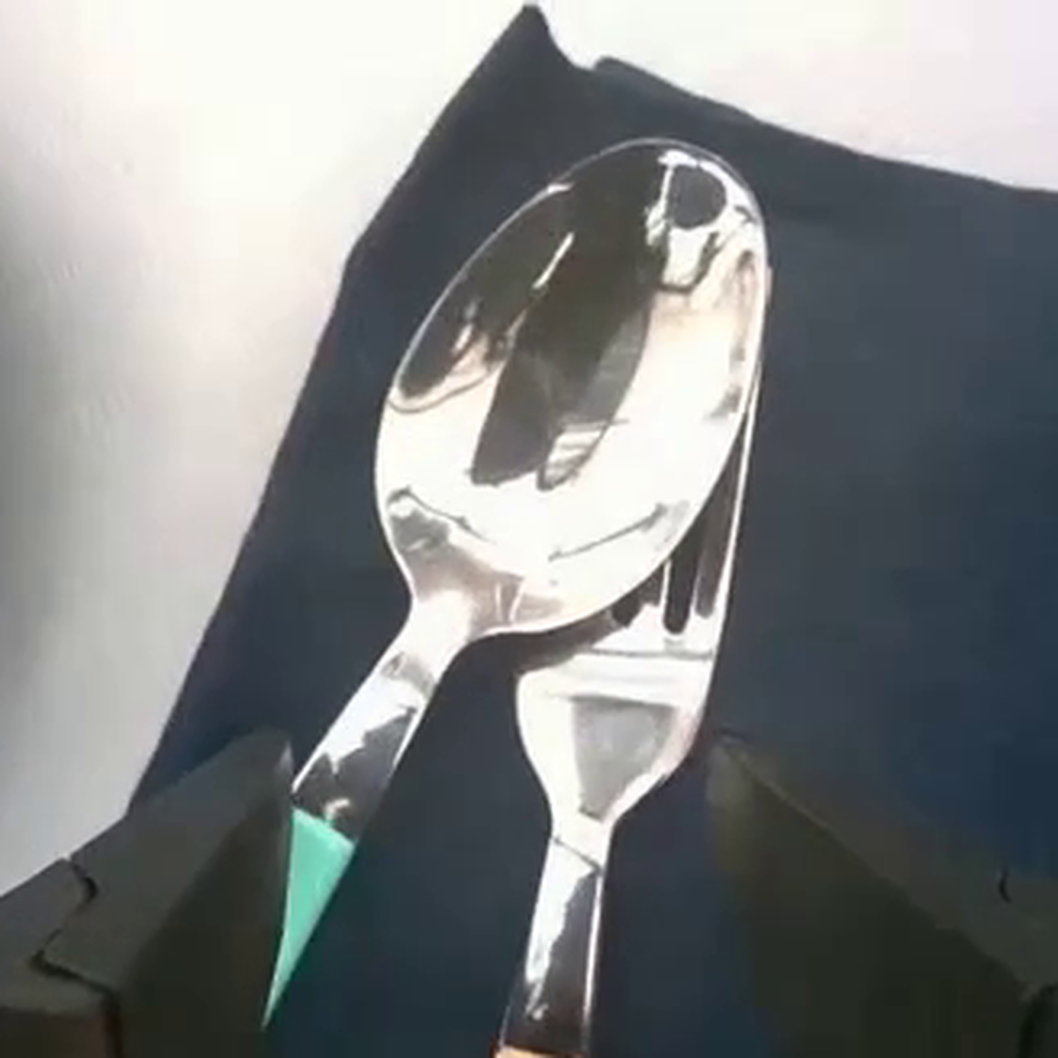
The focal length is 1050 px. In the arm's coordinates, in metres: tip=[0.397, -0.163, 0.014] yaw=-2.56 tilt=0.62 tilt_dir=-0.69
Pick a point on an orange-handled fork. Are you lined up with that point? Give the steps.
Orange-handled fork: at (604, 759)
Where the gripper would land if it went straight down: (519, 774)
Gap right in the picture ≈ 0.011 m
Gap up in the picture ≈ 0.001 m
Picture right, in the arm's axes = (cos(yaw), sin(yaw)) = (cos(-2.56), sin(-2.56)) = (-0.836, -0.549)
Picture up, in the arm's axes = (-sin(yaw), cos(yaw)) = (0.549, -0.836)
Move = gap right × picture right + gap up × picture up = 0.011 × (-0.836, -0.549) + 0.001 × (0.549, -0.836) = (-0.009, -0.007) m
Target = tip + move = (0.397, -0.163) + (-0.009, -0.007) = (0.388, -0.170) m
Length of the move = √((-0.009)² + (-0.007)²) = 0.011 m
Lined up (within 0.02 m)? 0.011 < 0.02, so yes
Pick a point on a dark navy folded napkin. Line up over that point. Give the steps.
Dark navy folded napkin: at (1040, 549)
Where the gripper would land if it went straight down: (519, 774)
Gap right in the picture ≈ 0.062 m
Gap up in the picture ≈ 0.025 m
Picture right, in the arm's axes = (cos(yaw), sin(yaw)) = (cos(-2.56), sin(-2.56)) = (-0.836, -0.549)
Picture up, in the arm's axes = (-sin(yaw), cos(yaw)) = (0.549, -0.836)
Move = gap right × picture right + gap up × picture up = 0.062 × (-0.836, -0.549) + 0.025 × (0.549, -0.836) = (-0.038, -0.055) m
Target = tip + move = (0.397, -0.163) + (-0.038, -0.055) = (0.359, -0.218) m
Length of the move = √((-0.038)² + (-0.055)²) = 0.067 m
Lined up already (within 0.02 m)? 0.067 ≥ 0.02, so no
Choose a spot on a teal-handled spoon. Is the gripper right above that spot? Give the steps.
Teal-handled spoon: at (572, 308)
Where the gripper would land if it went straight down: (519, 774)
Gap right in the picture ≈ 0.009 m
Gap up in the picture ≈ 0.059 m
Picture right, in the arm's axes = (cos(yaw), sin(yaw)) = (cos(-2.56), sin(-2.56)) = (-0.836, -0.549)
Picture up, in the arm's axes = (-sin(yaw), cos(yaw)) = (0.549, -0.836)
Move = gap right × picture right + gap up × picture up = 0.009 × (-0.836, -0.549) + 0.059 × (0.549, -0.836) = (0.025, -0.054) m
Target = tip + move = (0.397, -0.163) + (0.025, -0.054) = (0.422, -0.217) m
Length of the move = √(0.025² + (-0.054)²) = 0.060 m
Lined up (within 0.02 m)? 0.060 ≥ 0.02, so no
